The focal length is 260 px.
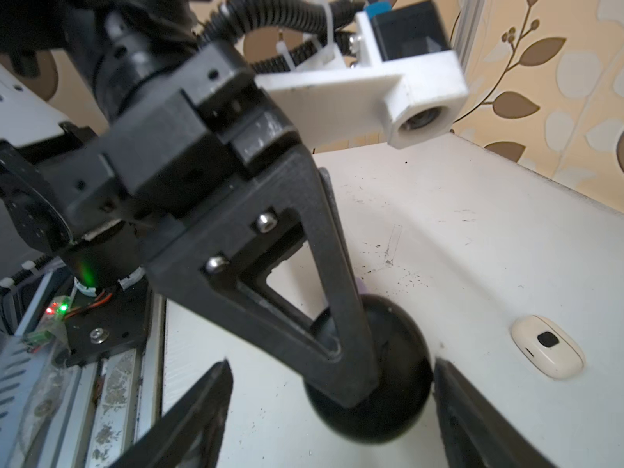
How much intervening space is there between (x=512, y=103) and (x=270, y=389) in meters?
0.731

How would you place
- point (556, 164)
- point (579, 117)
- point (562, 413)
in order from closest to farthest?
point (562, 413) → point (579, 117) → point (556, 164)

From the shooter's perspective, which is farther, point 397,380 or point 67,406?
point 67,406

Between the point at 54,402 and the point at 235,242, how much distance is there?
0.848ft

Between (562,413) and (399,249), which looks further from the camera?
(399,249)

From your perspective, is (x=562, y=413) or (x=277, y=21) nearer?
(x=277, y=21)

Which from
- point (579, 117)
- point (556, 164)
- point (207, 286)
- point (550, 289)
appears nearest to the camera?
point (207, 286)

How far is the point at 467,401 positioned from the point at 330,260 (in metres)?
0.053

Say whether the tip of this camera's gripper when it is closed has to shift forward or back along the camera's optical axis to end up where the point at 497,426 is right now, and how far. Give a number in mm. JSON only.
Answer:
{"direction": "back", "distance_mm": 33}

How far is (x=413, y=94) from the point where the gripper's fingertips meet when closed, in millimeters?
104

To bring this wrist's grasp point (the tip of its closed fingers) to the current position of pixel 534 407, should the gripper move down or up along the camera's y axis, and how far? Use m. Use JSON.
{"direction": "down", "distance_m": 0.091}

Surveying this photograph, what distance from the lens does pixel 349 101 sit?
0.353 ft

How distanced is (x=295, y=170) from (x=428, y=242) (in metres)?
0.334

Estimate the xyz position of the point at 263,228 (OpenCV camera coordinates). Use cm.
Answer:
(-1.6, -0.2, 8.9)

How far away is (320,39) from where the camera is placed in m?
0.116

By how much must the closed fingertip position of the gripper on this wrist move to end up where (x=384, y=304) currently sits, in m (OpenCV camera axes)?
(0.022, -0.023, 0.004)

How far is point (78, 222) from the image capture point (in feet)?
0.253

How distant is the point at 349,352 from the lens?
0.289ft

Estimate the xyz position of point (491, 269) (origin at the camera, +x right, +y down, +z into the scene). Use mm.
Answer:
(236, 44, 329)

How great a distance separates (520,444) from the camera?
0.058 metres

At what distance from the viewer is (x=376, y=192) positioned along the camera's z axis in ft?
1.557

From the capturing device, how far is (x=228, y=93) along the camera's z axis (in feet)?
0.247

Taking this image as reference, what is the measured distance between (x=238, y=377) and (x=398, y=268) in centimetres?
21.5

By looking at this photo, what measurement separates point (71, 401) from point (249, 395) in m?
0.141

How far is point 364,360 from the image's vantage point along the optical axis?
8.8 centimetres

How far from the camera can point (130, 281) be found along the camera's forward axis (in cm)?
30.6

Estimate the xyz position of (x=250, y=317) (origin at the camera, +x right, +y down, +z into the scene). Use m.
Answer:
(-0.020, 0.026, 0.090)
